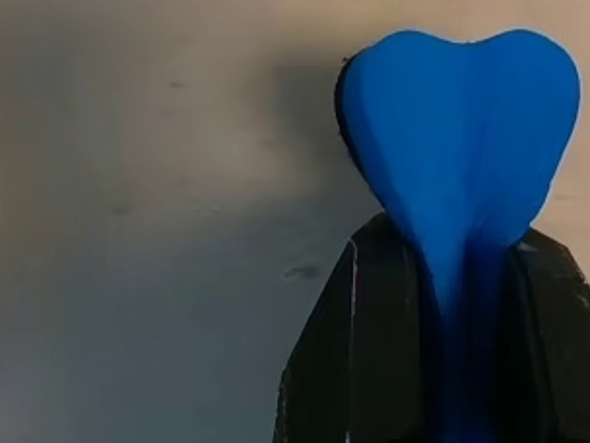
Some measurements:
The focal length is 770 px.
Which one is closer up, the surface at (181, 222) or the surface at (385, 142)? surface at (385, 142)
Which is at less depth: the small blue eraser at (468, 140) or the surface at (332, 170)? small blue eraser at (468, 140)
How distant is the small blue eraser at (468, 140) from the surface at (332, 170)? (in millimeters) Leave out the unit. 46
